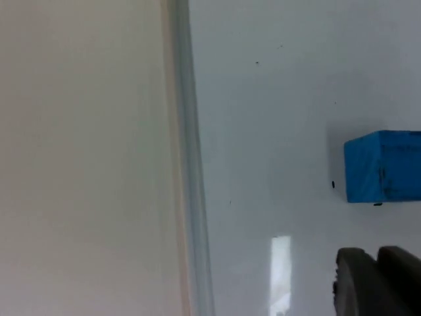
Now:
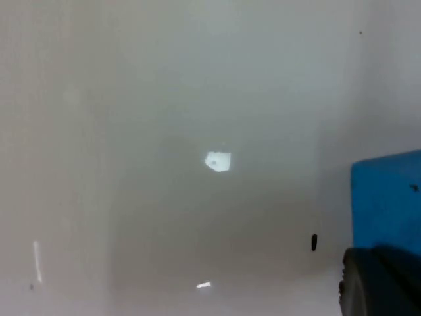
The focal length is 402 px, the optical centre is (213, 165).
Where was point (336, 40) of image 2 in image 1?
[325, 104]
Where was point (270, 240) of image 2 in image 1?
[313, 183]
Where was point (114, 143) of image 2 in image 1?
[249, 148]
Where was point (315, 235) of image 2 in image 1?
[333, 181]
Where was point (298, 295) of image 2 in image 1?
[331, 206]
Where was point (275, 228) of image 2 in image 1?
[315, 178]
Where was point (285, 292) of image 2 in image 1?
[325, 205]
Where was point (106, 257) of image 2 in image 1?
[252, 189]
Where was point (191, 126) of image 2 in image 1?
[275, 140]
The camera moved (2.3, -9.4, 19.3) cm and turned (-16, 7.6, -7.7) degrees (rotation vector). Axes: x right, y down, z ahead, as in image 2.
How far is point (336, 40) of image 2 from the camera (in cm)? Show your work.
Match in image 1: (325, 104)
Lens distortion: small
With the camera's turn undone = (325, 104) rotated by (16, -7.6, 7.7) degrees = (291, -2)
Shift in x = 291 - 336 = -45 px
Pixels from centre = 291 - 213 = 78 px
Depth = (focal length × move right - pixels from centre × move ahead) / shift = (402 × 2.3 - 78 × 19.3) / (-45) = (924.6 - 1505.4) / (-45) = -580.8 / (-45) = 12.9 cm
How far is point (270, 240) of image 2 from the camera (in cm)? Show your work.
Match in image 1: (313, 183)
Lens distortion: small
With the camera's turn undone = (313, 183) rotated by (16, -7.6, 7.7) degrees = (264, 80)
Shift in y = 80 - 240 = -160 px
Pixels from centre = 80 - 165 = -85 px
Depth = (focal length × move down - pixels from centre × move ahead) / shift = (402 × (-9.4) - (-85) × 19.3) / (-160) = (-3778.8 - (-1640.5)) / (-160) = -2138.3 / (-160) = 13.4 cm
